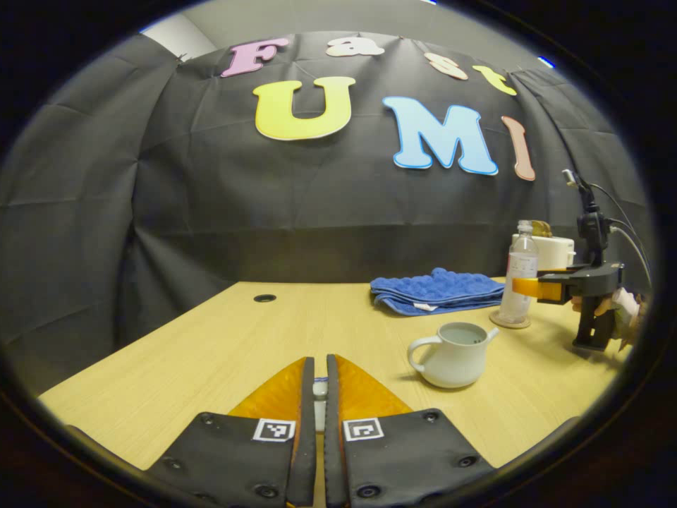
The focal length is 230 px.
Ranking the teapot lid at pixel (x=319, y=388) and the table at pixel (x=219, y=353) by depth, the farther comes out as the table.
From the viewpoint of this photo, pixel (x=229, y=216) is 0.606 metres away.
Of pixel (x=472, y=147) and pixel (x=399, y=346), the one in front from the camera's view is pixel (x=399, y=346).
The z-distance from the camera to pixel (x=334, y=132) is 0.585 metres.
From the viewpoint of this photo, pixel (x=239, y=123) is 0.560 metres away.
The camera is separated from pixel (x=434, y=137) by 0.595 metres.
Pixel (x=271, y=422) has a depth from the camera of 0.057 metres.
